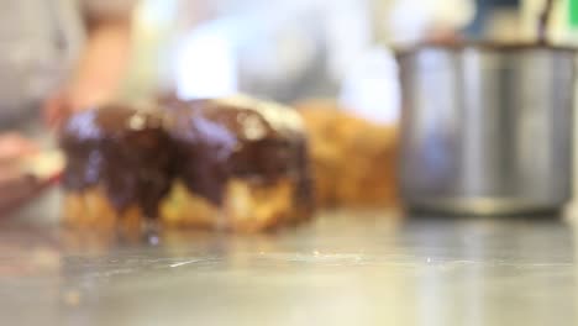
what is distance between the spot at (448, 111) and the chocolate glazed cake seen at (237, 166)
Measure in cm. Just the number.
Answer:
29.0
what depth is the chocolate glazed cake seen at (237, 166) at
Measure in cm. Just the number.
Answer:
102.3
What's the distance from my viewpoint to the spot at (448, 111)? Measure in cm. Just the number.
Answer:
120.6
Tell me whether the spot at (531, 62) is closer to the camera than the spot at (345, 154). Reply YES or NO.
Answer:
YES
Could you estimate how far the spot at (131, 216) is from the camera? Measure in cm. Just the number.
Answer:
105.1
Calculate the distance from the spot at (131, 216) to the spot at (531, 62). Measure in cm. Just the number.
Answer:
44.9
